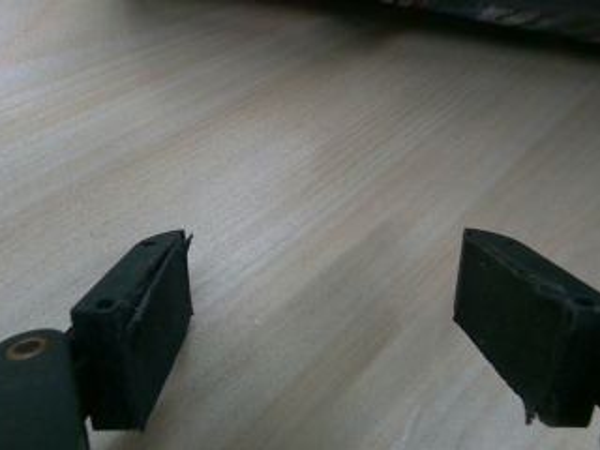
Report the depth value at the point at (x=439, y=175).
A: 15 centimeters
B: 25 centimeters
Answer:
A
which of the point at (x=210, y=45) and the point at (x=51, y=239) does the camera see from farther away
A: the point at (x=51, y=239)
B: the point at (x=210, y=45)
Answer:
B
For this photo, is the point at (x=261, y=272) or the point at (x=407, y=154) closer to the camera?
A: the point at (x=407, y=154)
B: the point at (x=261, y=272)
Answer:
B
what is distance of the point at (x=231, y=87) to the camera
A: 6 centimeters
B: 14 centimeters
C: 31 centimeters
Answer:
B
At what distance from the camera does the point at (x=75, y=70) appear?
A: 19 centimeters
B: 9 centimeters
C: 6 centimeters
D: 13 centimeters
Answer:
D
